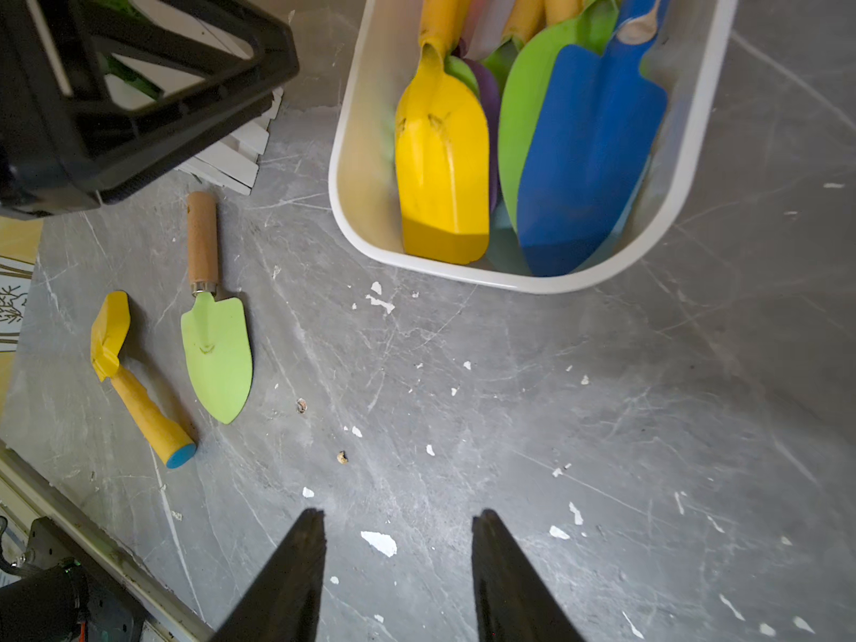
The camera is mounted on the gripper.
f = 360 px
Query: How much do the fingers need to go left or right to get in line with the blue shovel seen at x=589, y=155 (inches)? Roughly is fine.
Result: right 4 inches
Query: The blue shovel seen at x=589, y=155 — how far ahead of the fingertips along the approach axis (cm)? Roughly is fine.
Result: 12 centimetres
